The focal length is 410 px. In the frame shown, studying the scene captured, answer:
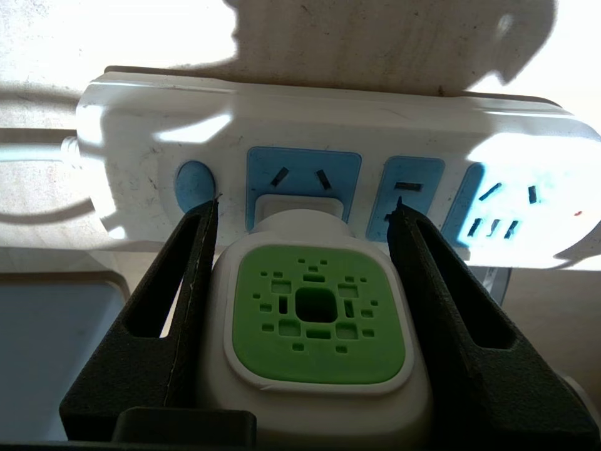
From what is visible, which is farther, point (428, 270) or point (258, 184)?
point (258, 184)

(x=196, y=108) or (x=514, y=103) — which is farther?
(x=514, y=103)

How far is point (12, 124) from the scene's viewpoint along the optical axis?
0.15 meters

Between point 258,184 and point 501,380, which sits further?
point 258,184

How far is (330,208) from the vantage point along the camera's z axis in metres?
0.13

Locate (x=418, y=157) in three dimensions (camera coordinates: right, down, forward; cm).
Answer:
(3.8, -2.2, 13.4)

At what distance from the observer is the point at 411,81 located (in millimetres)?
151

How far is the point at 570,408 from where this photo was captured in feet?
0.20

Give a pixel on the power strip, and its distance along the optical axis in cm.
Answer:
(344, 137), 12.1 cm

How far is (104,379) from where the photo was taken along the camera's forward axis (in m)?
0.06

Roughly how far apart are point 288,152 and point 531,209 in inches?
3.73

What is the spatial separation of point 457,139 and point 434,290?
0.07 m

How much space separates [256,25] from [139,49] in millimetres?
41

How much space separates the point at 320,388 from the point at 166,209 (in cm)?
8.5

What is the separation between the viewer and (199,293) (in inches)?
3.32

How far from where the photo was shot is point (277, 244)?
0.09m

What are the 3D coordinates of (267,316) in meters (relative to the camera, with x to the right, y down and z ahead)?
(-0.006, 0.017, 0.077)

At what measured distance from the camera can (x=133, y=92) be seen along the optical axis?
129mm
